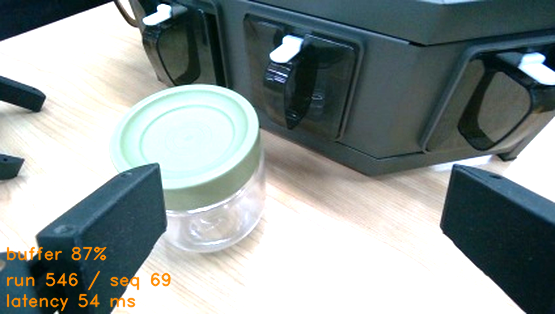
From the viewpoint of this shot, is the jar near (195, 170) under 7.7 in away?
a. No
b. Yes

b. Yes

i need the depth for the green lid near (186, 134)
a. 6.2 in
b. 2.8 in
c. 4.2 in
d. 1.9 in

a. 6.2 in

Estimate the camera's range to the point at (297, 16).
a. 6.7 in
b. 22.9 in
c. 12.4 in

a. 6.7 in

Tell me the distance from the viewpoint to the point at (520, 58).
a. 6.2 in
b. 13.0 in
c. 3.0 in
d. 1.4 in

a. 6.2 in

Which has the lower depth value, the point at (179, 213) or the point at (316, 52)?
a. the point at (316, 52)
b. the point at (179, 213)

b. the point at (179, 213)

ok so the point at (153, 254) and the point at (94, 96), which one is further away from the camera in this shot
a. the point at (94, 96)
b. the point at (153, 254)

a. the point at (94, 96)

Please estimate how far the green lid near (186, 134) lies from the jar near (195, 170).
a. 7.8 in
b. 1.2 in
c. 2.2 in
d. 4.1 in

b. 1.2 in

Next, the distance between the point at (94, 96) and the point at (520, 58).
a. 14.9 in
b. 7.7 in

a. 14.9 in

